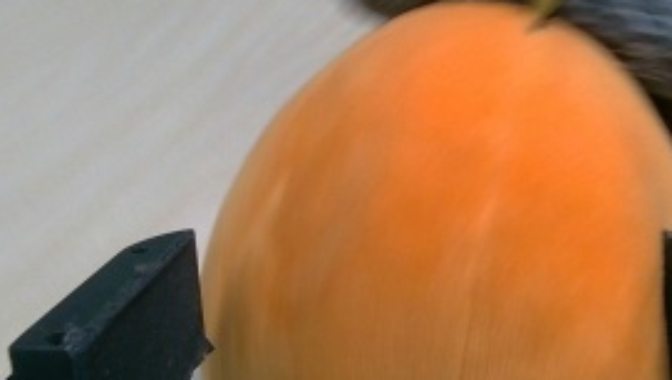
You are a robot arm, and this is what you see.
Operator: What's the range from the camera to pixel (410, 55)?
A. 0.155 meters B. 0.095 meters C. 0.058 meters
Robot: B
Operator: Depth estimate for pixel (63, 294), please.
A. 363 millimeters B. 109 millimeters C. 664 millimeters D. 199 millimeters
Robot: D
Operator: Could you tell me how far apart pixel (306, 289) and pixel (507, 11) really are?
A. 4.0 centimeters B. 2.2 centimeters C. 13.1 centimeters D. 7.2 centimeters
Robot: D
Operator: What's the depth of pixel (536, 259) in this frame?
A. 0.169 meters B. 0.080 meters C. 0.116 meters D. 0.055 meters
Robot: B
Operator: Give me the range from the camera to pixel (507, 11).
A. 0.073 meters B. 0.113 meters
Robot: B
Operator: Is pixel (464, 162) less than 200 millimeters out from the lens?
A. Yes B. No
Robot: A
